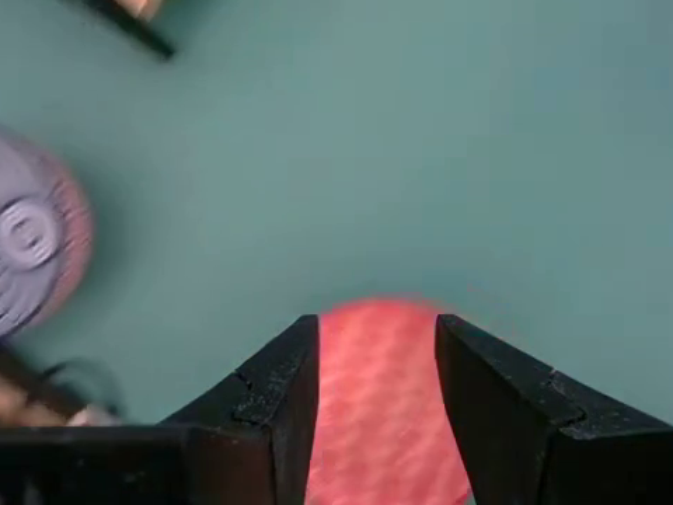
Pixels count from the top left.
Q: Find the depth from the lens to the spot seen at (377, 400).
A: 246 mm
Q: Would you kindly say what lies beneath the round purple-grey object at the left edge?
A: The round purple-grey object is on a plain blue-green surface.
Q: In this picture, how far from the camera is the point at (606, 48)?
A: 282 mm
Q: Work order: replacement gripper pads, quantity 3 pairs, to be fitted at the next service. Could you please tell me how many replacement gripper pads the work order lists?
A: 3 pairs
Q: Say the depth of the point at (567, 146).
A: 285 mm
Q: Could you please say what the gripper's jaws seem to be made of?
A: They seem to be made of hard black plastic or coated metal.
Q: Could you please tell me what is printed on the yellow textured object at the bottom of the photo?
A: The textured object at the bottom is actually red or pinkish-red, not yellow, and no print can be made out on it.
